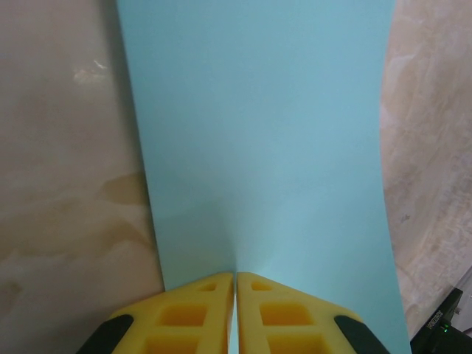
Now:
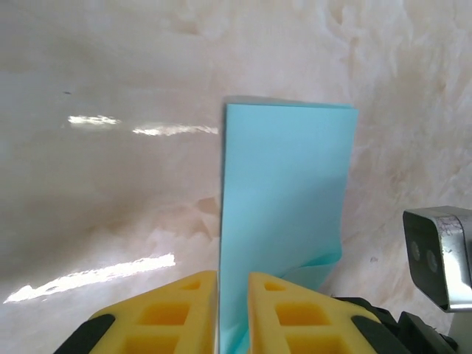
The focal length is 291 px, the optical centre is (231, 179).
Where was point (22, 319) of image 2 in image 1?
out of view
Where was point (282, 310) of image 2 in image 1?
on the gripper
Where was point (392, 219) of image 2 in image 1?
[431, 163]
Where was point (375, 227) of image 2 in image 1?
[410, 177]
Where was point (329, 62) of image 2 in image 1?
out of view
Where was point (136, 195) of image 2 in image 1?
out of view
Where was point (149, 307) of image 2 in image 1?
on the gripper
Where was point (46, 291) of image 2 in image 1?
out of view
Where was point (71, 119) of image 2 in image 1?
out of view
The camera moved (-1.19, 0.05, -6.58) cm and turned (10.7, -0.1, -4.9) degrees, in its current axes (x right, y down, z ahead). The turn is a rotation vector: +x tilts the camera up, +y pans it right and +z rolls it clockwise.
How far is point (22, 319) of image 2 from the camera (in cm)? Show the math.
Match in image 1: out of view, so can't triangulate
Depth by eye ≈ 9.4 cm
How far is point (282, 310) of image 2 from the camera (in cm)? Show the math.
Match in image 1: it moves with the camera, so can't triangulate
Depth by eye ≈ 7.0 cm
